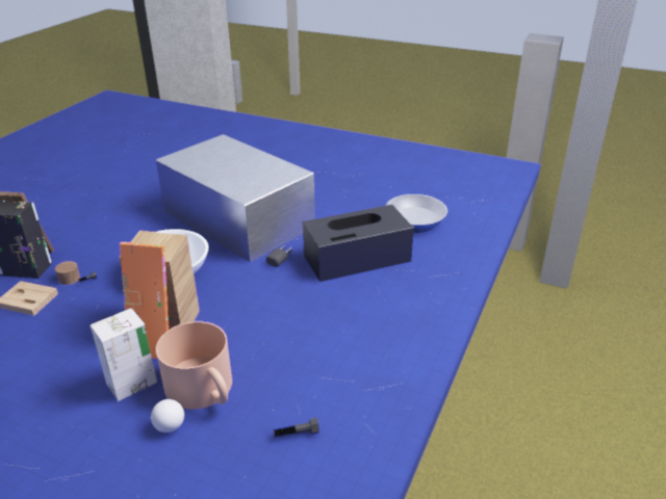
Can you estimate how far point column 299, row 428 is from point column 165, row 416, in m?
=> 0.145
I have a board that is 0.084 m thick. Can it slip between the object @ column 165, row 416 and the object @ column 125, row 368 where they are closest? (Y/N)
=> N
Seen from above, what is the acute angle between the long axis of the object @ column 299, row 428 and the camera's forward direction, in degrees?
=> 77
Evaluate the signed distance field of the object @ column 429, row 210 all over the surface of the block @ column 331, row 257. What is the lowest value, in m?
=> 0.016
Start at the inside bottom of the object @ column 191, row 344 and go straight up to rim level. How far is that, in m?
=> 0.056
